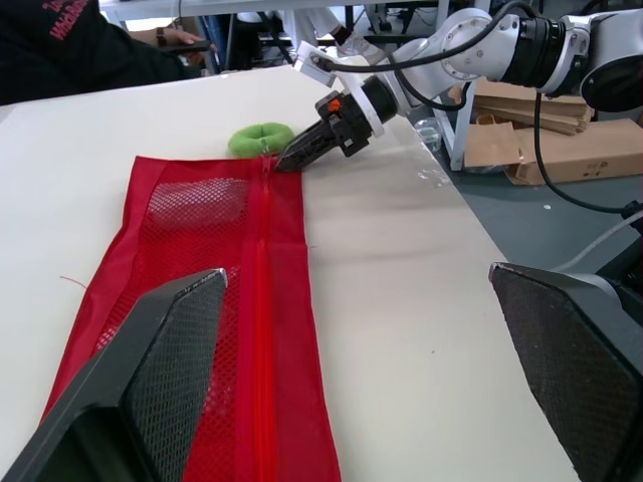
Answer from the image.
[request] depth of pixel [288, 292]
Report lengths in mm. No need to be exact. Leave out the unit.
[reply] 287
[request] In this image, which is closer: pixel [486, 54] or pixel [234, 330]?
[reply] pixel [234, 330]
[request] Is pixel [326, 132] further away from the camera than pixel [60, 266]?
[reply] Yes.
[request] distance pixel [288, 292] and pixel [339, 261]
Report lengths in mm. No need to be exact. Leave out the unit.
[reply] 52
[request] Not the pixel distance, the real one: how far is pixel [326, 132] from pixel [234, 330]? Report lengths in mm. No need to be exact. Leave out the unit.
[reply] 221
